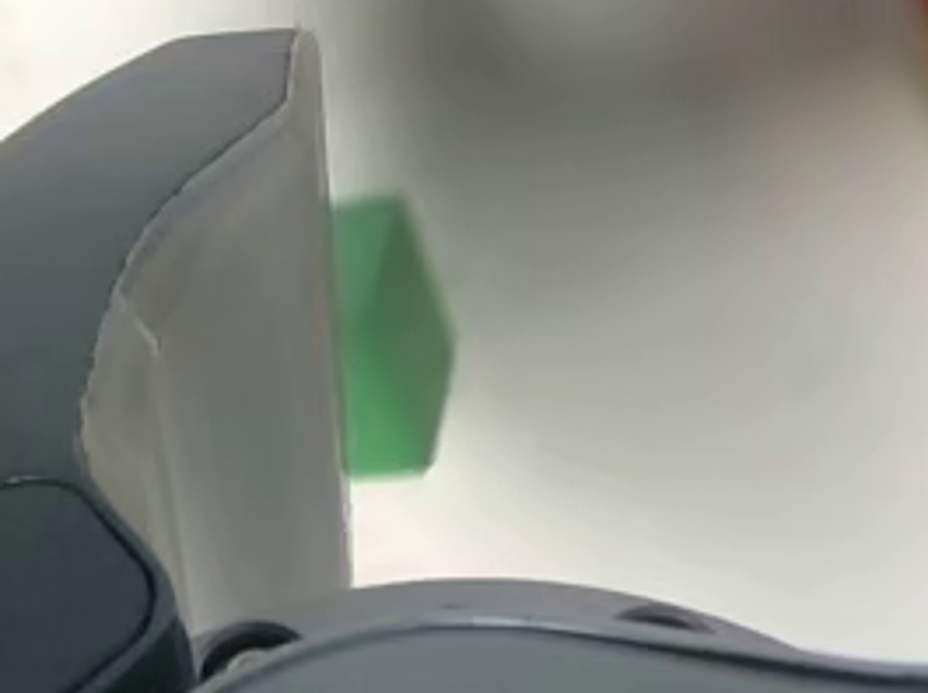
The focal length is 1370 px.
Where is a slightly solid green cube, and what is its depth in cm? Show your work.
Pixel: (393, 334)
Edge pixels: (389, 197), (403, 473)
Size in pixels = √((403 − 389)² + (473 − 197)²) = 276 px
Actual size ≈ 5.5 cm
Depth = focal length × actual size ÷ size in pixels = 1370 × 5.5 ÷ 276 = 27.3 cm
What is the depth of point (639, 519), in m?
0.312
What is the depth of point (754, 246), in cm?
26.6
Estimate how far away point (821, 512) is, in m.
0.298
